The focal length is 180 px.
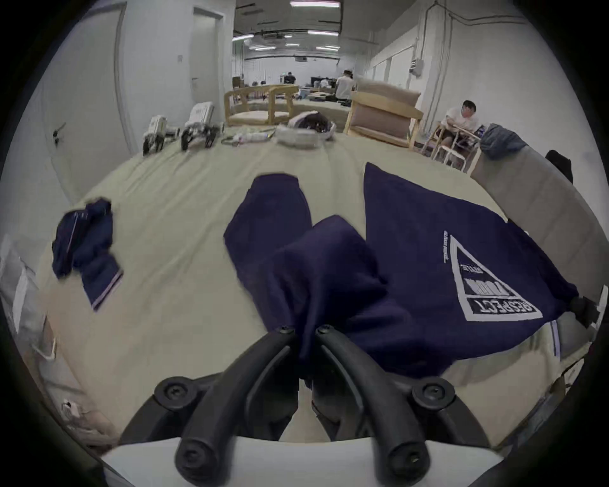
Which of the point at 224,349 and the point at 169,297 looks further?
the point at 169,297

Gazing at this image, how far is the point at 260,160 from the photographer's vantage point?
0.47 m

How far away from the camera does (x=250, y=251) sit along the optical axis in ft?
0.81

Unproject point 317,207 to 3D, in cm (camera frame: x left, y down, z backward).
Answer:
(-2.3, -6.7, -32.7)

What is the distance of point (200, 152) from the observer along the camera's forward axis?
0.53 metres

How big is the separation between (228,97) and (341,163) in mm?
1361

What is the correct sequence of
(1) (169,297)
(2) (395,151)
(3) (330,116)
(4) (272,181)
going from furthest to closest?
(3) (330,116)
(2) (395,151)
(4) (272,181)
(1) (169,297)

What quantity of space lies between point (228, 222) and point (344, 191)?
0.800ft

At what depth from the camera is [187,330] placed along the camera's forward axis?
0.17 m

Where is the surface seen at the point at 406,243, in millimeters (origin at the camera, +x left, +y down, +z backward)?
(-164, -1, -262)

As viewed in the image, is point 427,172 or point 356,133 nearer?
point 427,172

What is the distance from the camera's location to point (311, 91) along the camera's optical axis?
13.209ft

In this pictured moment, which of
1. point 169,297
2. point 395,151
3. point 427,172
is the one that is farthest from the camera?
point 395,151

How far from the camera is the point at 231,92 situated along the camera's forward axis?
106.5cm

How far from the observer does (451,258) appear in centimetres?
24.6

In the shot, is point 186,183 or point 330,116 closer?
point 186,183

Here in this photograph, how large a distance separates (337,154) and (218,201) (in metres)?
0.40

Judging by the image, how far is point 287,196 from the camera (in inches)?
12.95

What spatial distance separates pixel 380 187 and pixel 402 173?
0.655 ft

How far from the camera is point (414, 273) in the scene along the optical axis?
0.22 metres

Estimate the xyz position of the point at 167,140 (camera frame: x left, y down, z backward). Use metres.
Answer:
(0.761, -0.578, -0.704)

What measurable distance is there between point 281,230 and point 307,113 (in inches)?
21.50

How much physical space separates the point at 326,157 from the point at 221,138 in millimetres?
490
